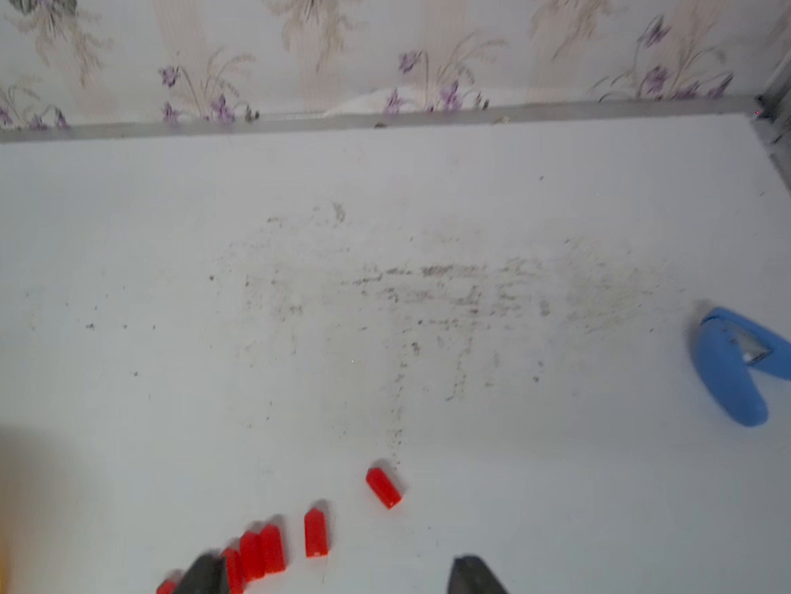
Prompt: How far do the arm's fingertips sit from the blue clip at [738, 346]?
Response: approx 316 mm

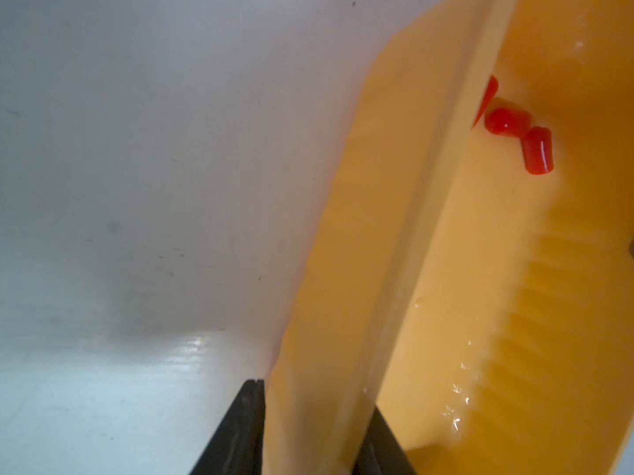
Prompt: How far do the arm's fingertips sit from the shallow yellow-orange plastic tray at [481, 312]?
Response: approx 117 mm

